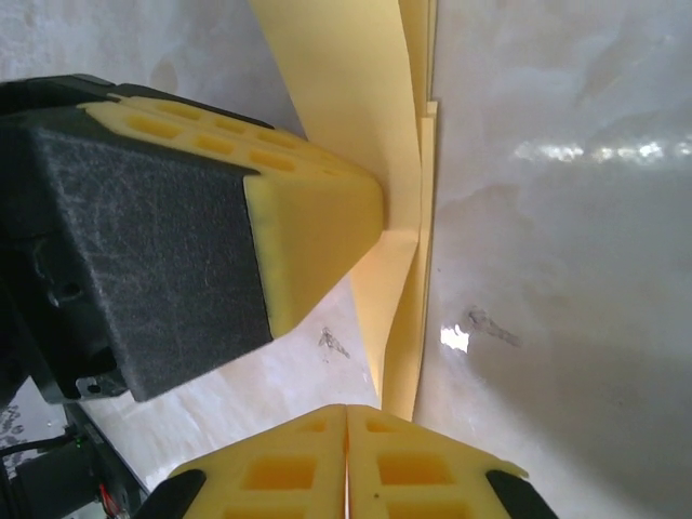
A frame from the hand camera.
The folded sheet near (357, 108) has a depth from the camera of 10.6 centimeters.
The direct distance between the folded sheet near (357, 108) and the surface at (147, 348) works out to 7.3 centimeters.
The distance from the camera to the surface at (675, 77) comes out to 6.5 centimeters.
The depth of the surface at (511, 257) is 8.8 centimeters.
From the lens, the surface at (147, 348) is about 7.4 centimeters away.
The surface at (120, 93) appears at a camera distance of 9.9 centimeters.
